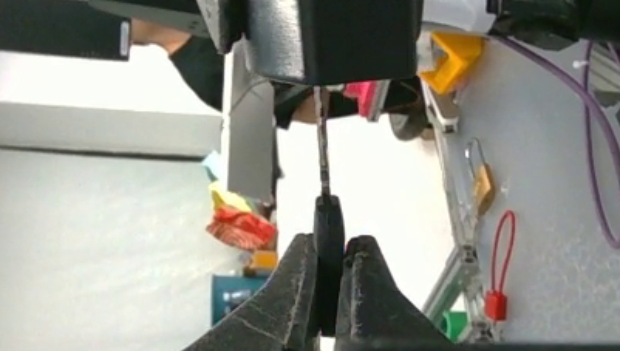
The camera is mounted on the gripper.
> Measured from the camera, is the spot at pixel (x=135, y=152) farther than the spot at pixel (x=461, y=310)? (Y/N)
Y.
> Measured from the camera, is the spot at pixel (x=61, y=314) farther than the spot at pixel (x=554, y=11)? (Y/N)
Y.
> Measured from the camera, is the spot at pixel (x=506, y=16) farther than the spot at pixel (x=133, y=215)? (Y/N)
N.
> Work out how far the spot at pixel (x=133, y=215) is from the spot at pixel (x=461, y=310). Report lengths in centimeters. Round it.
Roughly 273cm.
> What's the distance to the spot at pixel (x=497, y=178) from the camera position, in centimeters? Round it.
Roughly 87cm.
